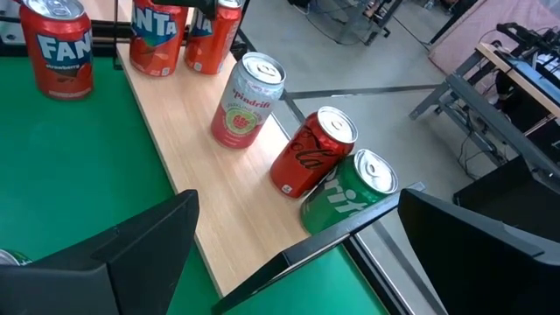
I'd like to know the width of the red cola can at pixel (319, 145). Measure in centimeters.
Approximately 5.9 cm
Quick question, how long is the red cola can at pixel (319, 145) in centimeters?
Approximately 12.8 cm
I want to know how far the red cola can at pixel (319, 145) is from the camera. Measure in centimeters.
Approximately 31.5 cm
